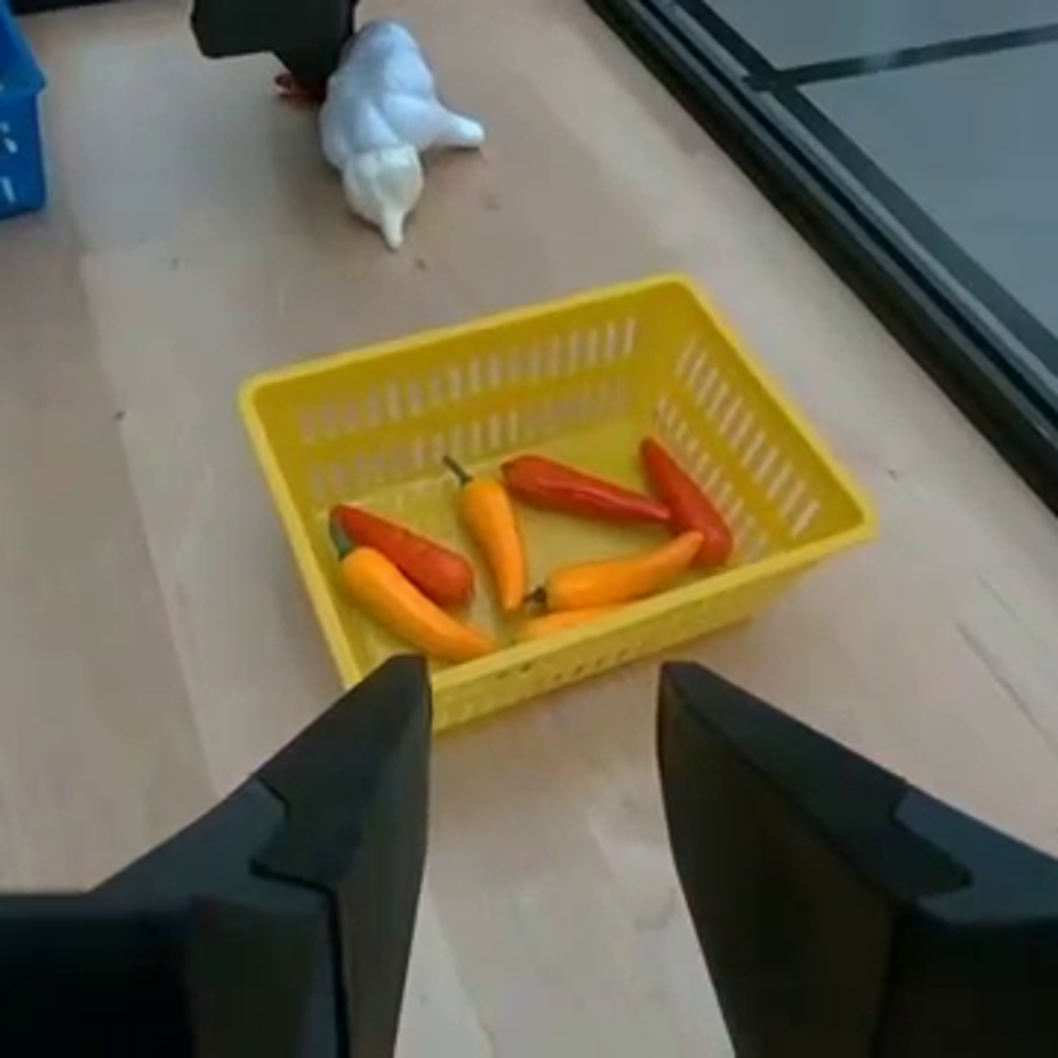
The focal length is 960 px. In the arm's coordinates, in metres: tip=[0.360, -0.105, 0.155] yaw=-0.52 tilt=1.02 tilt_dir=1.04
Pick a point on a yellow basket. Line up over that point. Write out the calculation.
Yellow basket: pixel (783, 506)
Going straight down, the gripper lands at: (494, 1007)
Gap right in the picture ≈ 0.089 m
Gap up in the picture ≈ 0.130 m
Picture right, in the arm's axes = (cos(yaw), sin(yaw)) = (cos(-0.52), sin(-0.52)) = (0.868, -0.497)
Picture up, in the arm's axes = (-sin(yaw), cos(yaw)) = (0.497, 0.868)
Move = gap right * picture right + gap up * picture up = 0.089 * (0.868, -0.497) + 0.130 * (0.497, 0.868) = (0.142, 0.069) m
New position = tip + move = (0.360, -0.105) + (0.142, 0.069) = (0.502, -0.036) m
Distance to move = sqrt(0.142^2 + 0.069^2) = 0.158 m
Lined up to begin with (within 0.02 m)? 0.158 >= 0.02, so no
